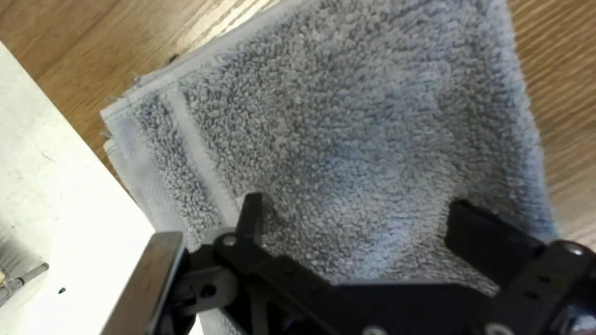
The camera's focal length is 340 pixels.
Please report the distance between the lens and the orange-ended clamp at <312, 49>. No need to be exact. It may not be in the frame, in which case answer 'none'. none
Distance from the point at <516, 254> to the point at <89, 271>? No need to be exact. 1377 mm
what is distance of the towel at <354, 116> to the camera
No need to be exact. It may not be in the frame, in which case answer 'none'. 155 mm
Find the depth of the point at <508, 304>. No need to be exact. 77 mm
